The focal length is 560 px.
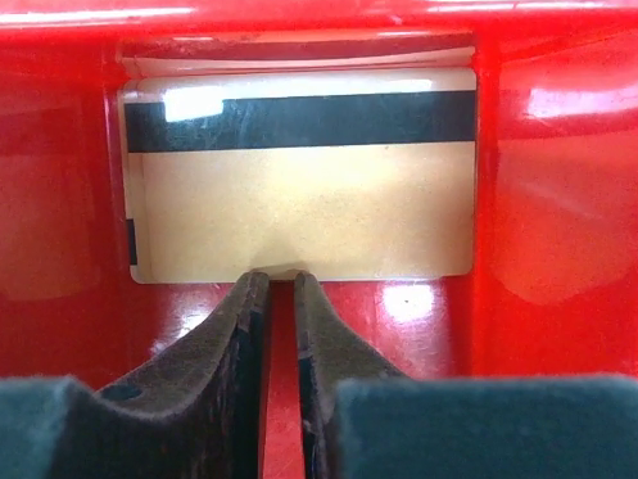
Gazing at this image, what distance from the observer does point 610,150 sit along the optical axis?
0.089 m

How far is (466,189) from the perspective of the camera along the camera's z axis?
0.148 m

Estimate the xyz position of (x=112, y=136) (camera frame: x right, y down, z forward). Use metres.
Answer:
(-0.054, -0.027, 0.143)

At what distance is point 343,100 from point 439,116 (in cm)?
2.5

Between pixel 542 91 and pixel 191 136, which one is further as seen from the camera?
pixel 191 136

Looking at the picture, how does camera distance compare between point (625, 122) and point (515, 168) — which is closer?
point (625, 122)

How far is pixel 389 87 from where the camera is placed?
0.142 metres

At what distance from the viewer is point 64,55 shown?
112 millimetres

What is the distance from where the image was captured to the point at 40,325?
0.111 m

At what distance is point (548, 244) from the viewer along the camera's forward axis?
113mm

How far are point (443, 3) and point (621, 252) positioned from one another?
4.8 centimetres

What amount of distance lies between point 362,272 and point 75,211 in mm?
75

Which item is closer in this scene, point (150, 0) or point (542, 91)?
point (150, 0)

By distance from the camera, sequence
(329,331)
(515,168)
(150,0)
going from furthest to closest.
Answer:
1. (515,168)
2. (329,331)
3. (150,0)

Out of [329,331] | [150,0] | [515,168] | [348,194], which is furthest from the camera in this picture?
[348,194]

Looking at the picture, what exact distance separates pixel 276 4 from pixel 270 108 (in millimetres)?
74

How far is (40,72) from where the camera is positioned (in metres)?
0.108

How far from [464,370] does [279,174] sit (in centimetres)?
7.6

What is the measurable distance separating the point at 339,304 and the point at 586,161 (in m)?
0.079

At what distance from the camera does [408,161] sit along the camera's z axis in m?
0.146

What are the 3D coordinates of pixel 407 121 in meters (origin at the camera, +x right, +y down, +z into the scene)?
(0.023, -0.031, 0.144)

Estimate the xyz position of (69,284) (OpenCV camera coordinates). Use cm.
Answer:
(-5.6, 1.0, 12.2)

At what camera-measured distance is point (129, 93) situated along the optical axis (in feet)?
0.467
